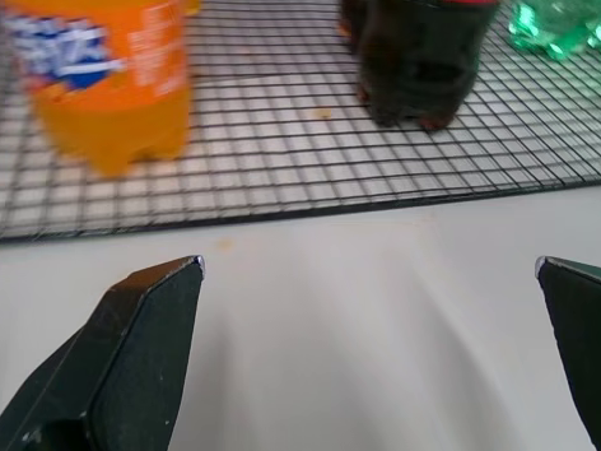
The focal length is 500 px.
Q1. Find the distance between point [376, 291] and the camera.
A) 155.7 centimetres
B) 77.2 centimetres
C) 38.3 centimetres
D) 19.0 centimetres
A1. D

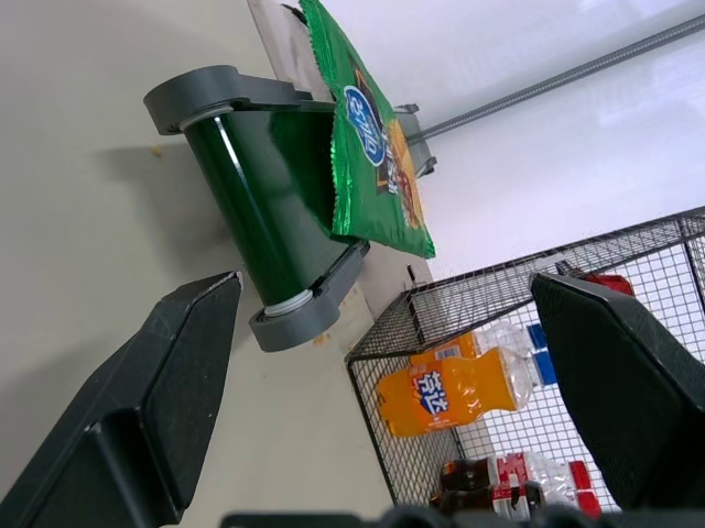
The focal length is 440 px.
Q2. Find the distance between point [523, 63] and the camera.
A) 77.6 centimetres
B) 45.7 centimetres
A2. A

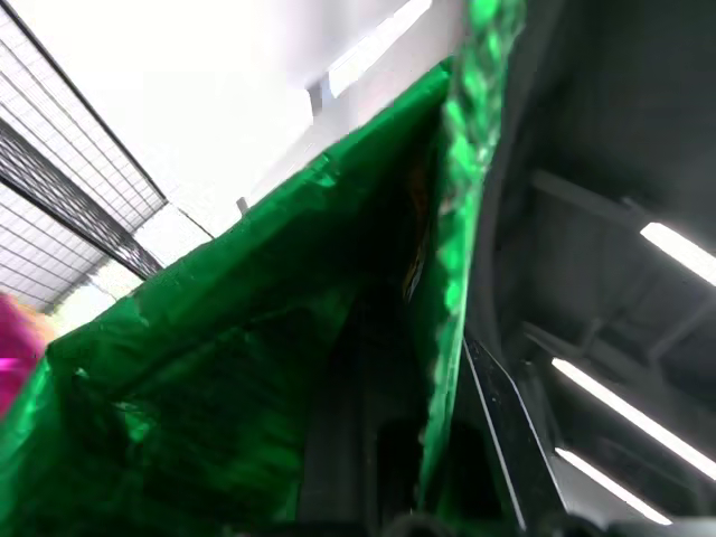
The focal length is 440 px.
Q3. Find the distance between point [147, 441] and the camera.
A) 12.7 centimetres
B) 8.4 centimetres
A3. B

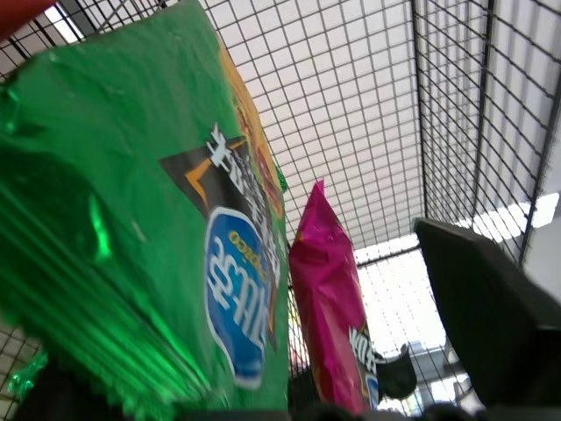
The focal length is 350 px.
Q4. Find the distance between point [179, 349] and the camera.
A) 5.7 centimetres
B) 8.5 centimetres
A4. B

